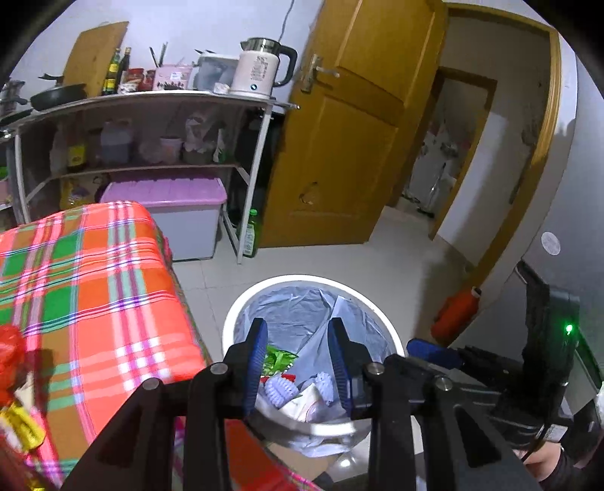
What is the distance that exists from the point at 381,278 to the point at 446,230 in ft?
4.570

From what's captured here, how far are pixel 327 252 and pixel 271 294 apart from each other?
1048 mm

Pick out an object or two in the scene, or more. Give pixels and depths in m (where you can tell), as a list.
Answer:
- bin (392, 340): 0.307 m
- table (87, 286)
- shiny green wrapper (277, 358): 0.404 m

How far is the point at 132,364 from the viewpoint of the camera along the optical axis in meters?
0.140

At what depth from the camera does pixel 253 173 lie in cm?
81.8

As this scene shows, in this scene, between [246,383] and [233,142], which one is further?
[233,142]

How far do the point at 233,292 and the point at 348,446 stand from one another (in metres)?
0.780

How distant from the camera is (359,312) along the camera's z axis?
0.364 m

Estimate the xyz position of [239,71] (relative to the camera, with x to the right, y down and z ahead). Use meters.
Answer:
(-0.200, -0.642, 0.557)

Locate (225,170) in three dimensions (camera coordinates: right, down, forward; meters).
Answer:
(-0.389, -0.492, 1.110)

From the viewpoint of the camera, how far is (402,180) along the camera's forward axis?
8.348 feet

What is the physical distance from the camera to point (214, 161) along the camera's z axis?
0.971 metres

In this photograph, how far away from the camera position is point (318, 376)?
39.0 cm

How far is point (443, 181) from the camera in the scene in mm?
2906

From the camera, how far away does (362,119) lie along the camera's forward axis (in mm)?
954

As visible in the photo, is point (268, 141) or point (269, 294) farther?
point (268, 141)

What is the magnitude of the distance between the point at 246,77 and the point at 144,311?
2.484 feet

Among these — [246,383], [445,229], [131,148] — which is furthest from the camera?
[445,229]
